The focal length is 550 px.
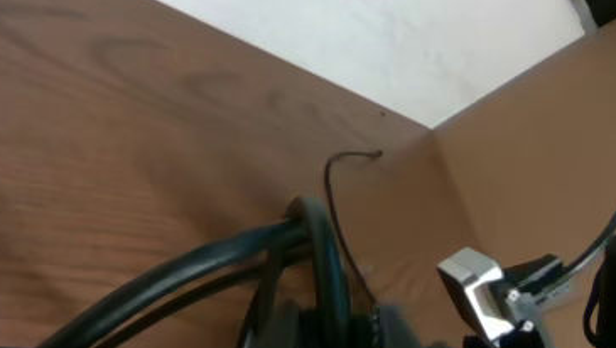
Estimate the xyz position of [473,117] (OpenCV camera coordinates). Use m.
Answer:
(0.339, -0.116, 1.097)

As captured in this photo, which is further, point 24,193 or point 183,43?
point 183,43

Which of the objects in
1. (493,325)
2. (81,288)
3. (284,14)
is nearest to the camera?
(493,325)

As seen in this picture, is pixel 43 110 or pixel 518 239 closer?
pixel 43 110

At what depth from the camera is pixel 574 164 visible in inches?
38.09

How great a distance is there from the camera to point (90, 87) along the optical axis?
456mm

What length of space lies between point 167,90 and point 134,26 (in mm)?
74

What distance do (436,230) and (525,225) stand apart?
223mm

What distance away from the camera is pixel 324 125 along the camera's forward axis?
0.764 metres

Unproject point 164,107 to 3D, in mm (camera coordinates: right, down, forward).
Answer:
(-133, -63, 518)

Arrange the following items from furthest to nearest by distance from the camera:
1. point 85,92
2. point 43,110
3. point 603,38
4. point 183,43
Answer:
point 603,38
point 183,43
point 85,92
point 43,110

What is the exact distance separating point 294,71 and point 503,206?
1.700 ft

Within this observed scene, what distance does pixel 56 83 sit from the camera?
43.1 centimetres

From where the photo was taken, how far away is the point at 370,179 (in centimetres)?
79.4

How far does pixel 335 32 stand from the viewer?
0.754 metres

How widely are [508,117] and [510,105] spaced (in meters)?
0.024

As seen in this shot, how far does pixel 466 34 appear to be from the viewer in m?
0.875

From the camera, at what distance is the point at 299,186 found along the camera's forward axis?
2.080 feet

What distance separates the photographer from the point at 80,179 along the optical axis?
406 millimetres

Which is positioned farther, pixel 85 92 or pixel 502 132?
pixel 502 132

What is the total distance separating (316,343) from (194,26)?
0.592 m

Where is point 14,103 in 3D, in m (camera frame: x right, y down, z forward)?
(-0.205, -0.050, 0.394)

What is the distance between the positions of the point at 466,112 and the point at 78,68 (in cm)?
83.2
